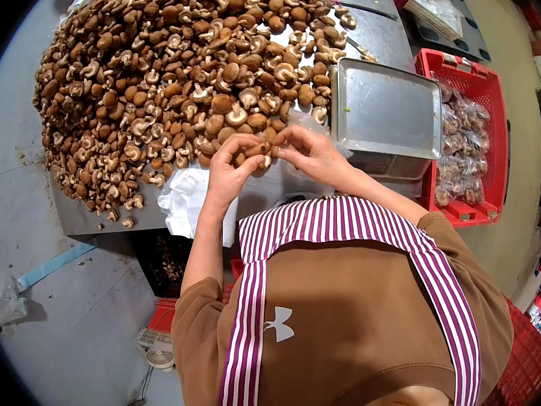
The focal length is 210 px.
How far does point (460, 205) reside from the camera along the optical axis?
57.0cm

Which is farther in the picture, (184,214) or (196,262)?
(184,214)

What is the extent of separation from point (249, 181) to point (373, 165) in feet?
1.181

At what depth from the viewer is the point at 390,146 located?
1.469ft

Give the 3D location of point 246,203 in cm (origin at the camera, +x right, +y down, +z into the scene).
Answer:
(-7.2, 0.1, 63.2)

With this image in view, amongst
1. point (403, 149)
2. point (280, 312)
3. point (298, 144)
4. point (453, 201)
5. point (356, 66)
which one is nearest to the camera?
point (280, 312)

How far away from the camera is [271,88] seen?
50.6cm

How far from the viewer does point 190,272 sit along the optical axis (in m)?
0.353

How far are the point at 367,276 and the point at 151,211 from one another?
3.002 ft

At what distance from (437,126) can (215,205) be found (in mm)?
608

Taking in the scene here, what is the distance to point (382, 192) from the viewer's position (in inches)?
12.48

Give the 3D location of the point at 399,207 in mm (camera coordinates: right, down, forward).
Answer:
(226, 9, 314)

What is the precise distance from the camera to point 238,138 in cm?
33.3

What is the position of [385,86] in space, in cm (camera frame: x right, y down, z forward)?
(29.0, -30.1, 41.2)

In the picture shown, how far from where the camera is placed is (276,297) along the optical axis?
211mm

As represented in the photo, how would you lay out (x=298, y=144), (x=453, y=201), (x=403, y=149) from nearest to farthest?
(x=298, y=144), (x=403, y=149), (x=453, y=201)

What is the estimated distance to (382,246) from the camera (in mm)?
202

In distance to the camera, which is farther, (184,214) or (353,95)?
(184,214)

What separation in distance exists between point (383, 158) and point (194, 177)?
54.5cm

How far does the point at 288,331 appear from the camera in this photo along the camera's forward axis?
175 mm

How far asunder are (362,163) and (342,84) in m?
0.222

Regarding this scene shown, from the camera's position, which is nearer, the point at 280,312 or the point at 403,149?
the point at 280,312

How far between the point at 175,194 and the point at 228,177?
1.222ft
